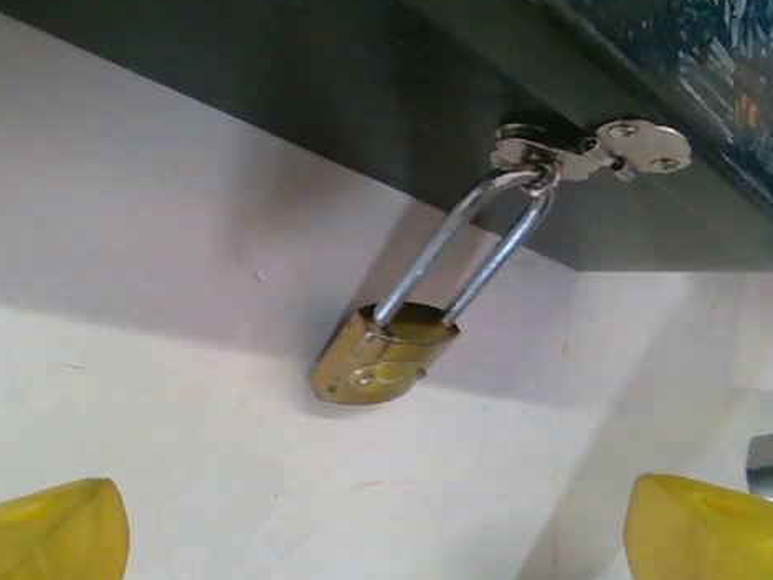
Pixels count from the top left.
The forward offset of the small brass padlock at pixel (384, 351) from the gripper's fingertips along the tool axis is 2.2 in.
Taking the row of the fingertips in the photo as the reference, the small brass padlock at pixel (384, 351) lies above it.
